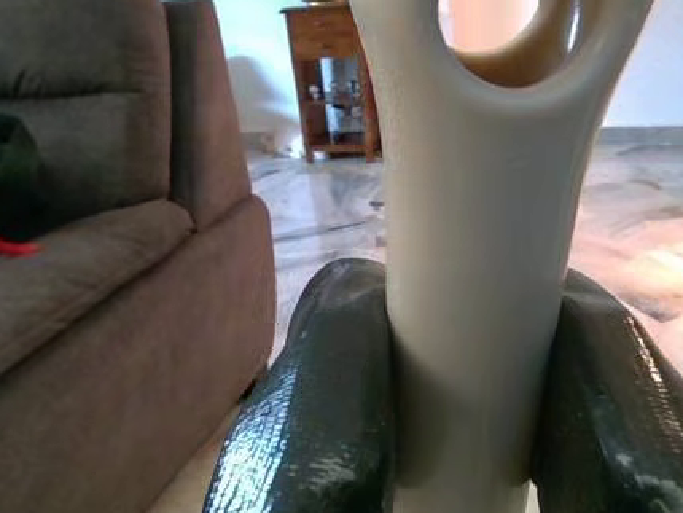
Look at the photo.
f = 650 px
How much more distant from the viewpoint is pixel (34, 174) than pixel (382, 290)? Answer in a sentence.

I'd say 84.3 centimeters.

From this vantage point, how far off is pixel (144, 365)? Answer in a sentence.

It's 96.4 centimeters away.

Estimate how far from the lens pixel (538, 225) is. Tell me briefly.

6.6 centimeters or so.

